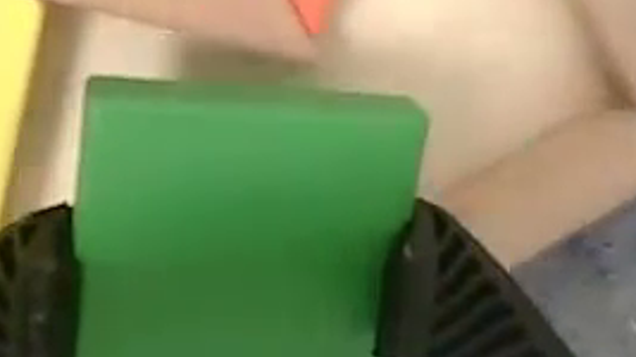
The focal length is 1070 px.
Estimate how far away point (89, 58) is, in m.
0.13
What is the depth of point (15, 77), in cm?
12.1
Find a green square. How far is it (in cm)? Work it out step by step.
Pixel: (239, 213)
Edge pixels: (75, 241), (387, 255)
Size in the image = √((387 - 75)² + (255 - 241)²) = 312 px
Physical size ≈ 3.3 cm
Distance = focal length × physical size / size in the image = 1070 × 3.3 / 312 = 11.3 cm
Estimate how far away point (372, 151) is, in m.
0.11
